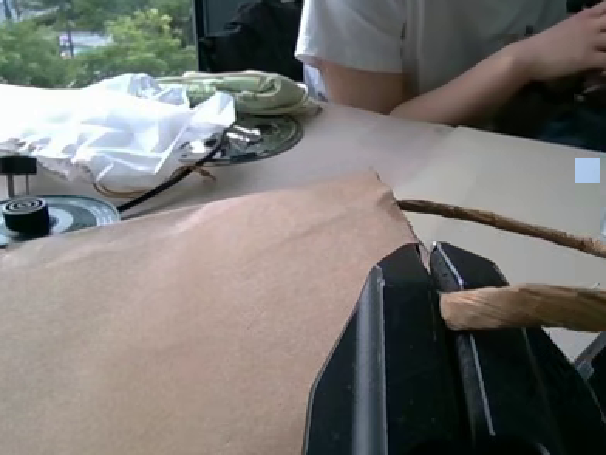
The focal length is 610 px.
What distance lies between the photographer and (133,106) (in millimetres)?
602

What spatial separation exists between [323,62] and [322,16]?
60 mm

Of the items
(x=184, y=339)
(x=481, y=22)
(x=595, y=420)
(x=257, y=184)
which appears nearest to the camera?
(x=595, y=420)

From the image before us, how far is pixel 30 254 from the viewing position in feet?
0.658

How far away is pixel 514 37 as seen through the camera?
2.740 ft

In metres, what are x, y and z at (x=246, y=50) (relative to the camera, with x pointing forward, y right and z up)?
(0.936, -0.083, 0.266)

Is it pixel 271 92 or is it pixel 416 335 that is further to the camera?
pixel 271 92

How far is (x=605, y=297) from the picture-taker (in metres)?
0.066

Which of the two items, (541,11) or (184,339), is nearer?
(184,339)

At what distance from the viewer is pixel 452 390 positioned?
0.062 metres

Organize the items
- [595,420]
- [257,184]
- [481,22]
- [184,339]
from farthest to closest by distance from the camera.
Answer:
[481,22]
[257,184]
[184,339]
[595,420]

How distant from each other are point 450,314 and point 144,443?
8.5 cm

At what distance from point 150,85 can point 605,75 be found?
0.529 metres

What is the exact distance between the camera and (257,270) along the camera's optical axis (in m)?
0.162

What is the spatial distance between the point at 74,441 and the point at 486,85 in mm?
727

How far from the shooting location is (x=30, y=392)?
0.149m

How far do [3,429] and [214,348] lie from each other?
4.8 centimetres

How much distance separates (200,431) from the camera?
127 mm

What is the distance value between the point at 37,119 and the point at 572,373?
0.611m

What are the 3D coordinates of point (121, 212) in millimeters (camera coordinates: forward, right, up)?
(522, -148, 12)

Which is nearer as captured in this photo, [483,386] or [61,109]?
[483,386]

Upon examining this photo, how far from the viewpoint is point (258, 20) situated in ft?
3.062

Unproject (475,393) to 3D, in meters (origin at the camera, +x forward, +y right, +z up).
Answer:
(0.061, 0.018, -0.017)
